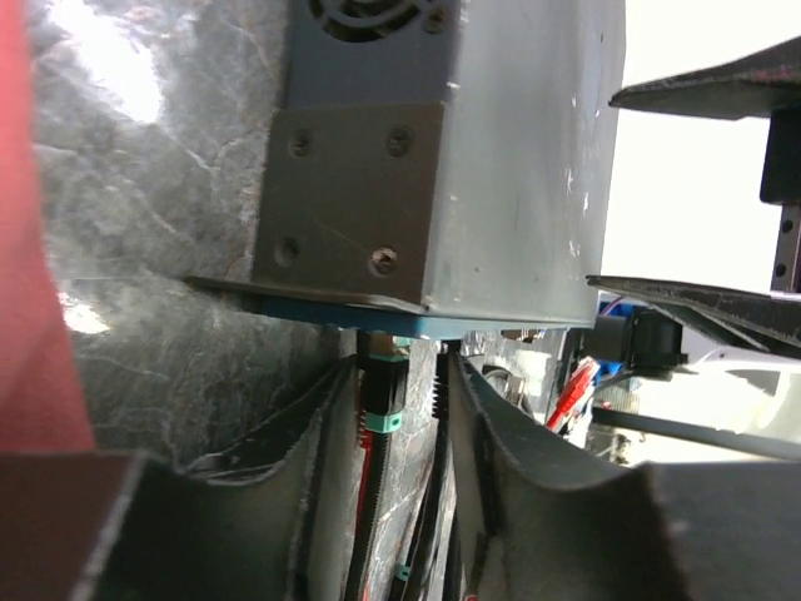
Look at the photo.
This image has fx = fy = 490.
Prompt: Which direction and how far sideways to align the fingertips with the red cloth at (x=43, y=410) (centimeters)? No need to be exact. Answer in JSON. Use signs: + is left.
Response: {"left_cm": 5}

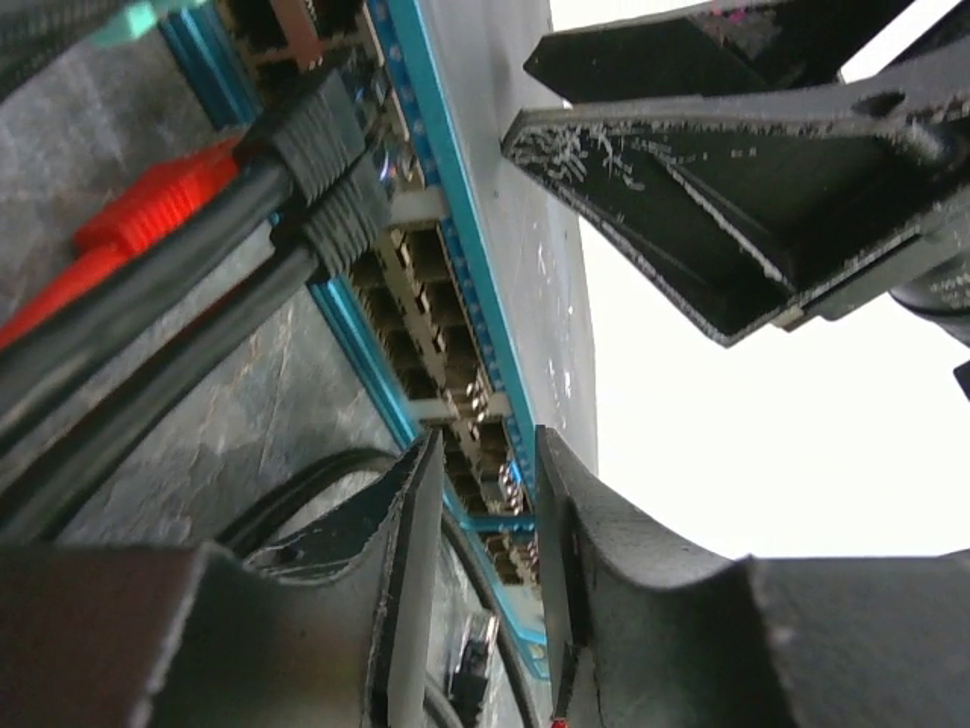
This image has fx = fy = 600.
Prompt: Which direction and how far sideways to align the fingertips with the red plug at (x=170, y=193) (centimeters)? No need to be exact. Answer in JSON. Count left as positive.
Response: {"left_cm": 4}

